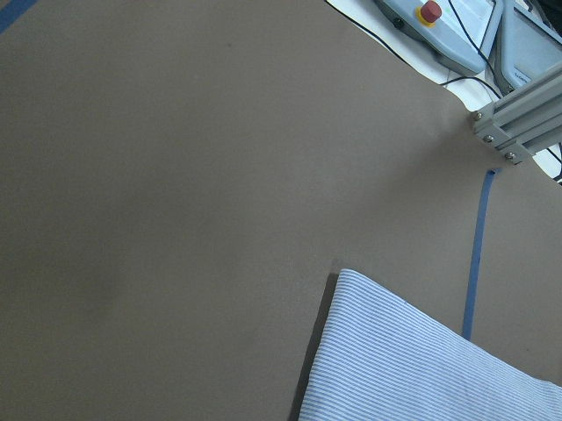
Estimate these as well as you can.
### Need to know if the spot at pixel column 246, row 189 is further from the camera than the spot at pixel column 523, row 244. Return a boolean.
false

